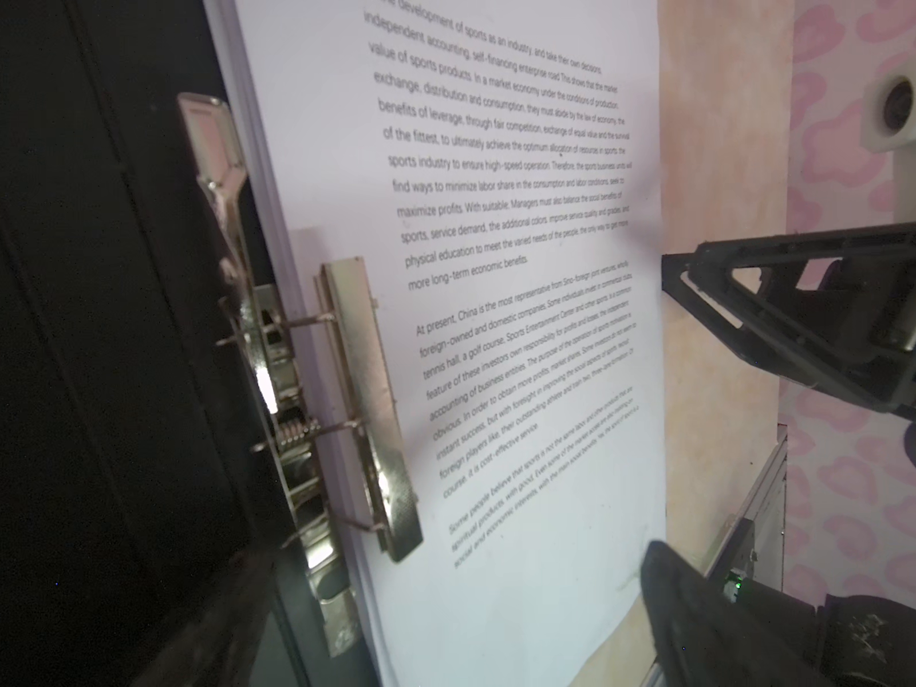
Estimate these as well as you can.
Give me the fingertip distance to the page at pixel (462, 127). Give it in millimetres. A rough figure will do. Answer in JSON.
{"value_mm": 120}
